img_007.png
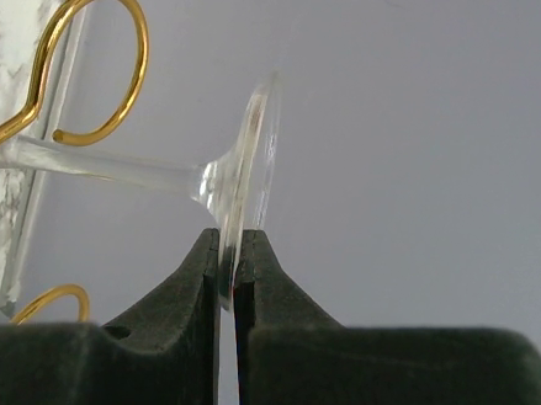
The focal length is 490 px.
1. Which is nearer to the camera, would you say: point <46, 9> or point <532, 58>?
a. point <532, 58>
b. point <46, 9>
a. point <532, 58>
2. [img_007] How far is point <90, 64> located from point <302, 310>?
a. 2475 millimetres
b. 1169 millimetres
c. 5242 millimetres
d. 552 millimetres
d. 552 millimetres
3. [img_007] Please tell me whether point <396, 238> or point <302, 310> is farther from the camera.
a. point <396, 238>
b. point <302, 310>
a. point <396, 238>
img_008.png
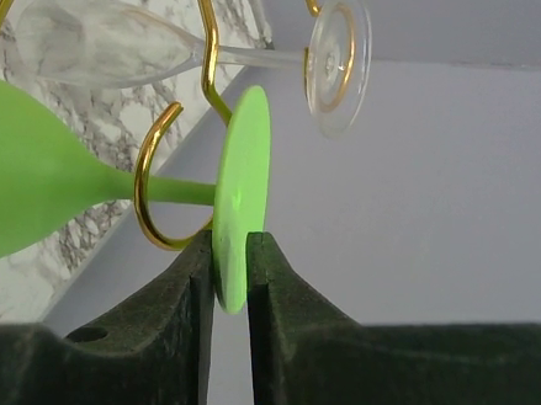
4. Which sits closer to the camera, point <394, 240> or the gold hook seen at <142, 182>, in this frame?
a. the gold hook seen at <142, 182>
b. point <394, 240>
a. the gold hook seen at <142, 182>
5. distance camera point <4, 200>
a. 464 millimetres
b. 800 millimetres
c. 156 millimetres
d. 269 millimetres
c. 156 millimetres
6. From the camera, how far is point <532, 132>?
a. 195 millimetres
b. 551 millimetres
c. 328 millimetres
b. 551 millimetres
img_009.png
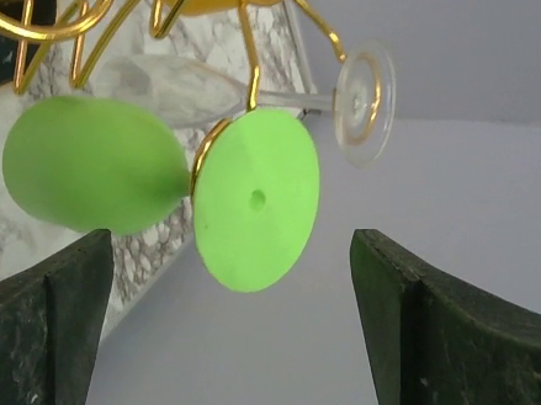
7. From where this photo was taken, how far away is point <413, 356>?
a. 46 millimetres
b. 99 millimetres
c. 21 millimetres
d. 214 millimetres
b. 99 millimetres
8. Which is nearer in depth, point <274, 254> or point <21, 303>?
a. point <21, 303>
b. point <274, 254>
a. point <21, 303>
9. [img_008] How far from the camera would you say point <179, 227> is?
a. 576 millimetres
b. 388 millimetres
a. 576 millimetres
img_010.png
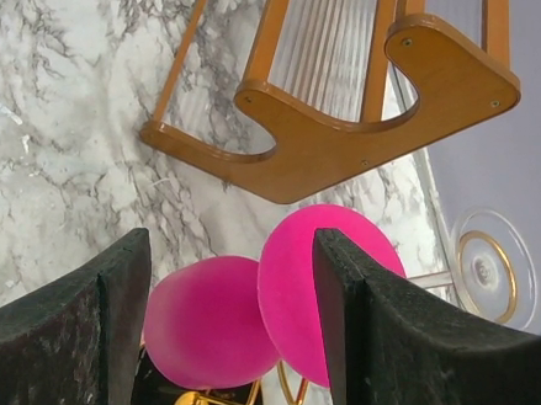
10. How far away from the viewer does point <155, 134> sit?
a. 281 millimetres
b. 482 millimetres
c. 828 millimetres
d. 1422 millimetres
b. 482 millimetres
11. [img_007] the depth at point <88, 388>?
32 millimetres.
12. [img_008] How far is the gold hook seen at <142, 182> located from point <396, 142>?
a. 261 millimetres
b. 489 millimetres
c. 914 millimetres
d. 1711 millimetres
b. 489 millimetres
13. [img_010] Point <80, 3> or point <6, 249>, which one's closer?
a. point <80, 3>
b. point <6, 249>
b. point <6, 249>
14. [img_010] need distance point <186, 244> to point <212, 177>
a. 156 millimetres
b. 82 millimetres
b. 82 millimetres
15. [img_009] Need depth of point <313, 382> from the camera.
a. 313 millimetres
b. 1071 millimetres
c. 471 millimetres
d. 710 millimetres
c. 471 millimetres
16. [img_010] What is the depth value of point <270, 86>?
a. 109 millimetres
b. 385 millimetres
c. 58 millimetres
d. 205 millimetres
b. 385 millimetres
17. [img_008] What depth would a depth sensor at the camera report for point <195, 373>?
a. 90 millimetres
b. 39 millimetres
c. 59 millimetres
a. 90 millimetres
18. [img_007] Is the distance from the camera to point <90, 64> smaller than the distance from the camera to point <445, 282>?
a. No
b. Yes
a. No
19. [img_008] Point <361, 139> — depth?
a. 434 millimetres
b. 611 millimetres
b. 611 millimetres
